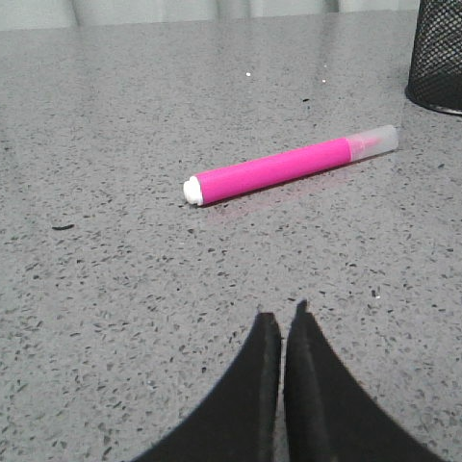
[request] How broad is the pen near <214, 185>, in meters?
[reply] 0.015 meters
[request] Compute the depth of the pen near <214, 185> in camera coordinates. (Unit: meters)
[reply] 0.236 meters
